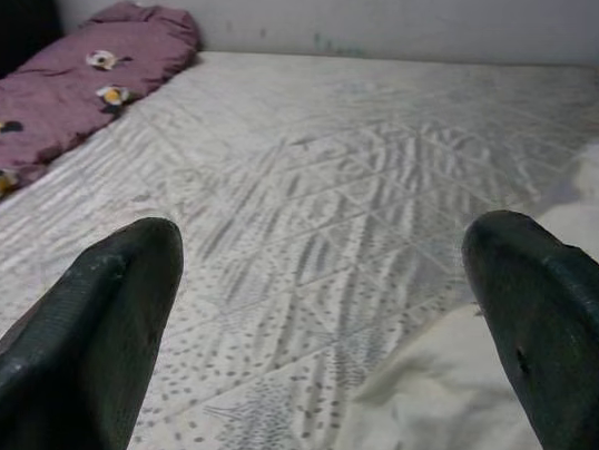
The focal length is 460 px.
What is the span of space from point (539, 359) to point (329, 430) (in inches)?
15.84

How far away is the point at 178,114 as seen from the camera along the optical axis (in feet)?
3.543

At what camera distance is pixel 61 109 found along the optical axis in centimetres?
108.1

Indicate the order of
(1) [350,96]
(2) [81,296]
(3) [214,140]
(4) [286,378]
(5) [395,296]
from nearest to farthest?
(2) [81,296] → (4) [286,378] → (5) [395,296] → (3) [214,140] → (1) [350,96]

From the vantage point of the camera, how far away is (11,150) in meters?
0.908

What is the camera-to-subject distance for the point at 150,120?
105.5cm

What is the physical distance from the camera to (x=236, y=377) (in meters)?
0.486

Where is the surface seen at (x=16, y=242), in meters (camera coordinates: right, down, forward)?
(-0.439, 0.027, 0.699)

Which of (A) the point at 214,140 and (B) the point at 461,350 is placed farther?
(A) the point at 214,140

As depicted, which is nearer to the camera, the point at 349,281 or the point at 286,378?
the point at 286,378

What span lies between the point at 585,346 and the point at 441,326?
352 millimetres

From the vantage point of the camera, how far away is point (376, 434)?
407mm

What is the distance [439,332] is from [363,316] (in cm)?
16.3

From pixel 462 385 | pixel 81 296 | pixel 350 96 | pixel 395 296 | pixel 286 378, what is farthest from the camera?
pixel 350 96

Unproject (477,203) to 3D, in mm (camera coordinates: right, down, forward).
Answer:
(291, -35, 743)

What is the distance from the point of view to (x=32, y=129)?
3.273 feet

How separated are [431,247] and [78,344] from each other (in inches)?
24.90

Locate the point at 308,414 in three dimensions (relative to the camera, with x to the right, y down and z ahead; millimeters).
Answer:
(9, 187, 450)

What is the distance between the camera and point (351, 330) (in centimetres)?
53.5

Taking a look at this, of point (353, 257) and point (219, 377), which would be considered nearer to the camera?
point (219, 377)

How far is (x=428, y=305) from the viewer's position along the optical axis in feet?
1.845

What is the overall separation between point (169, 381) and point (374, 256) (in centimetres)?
31.2

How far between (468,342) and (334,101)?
33.21 inches
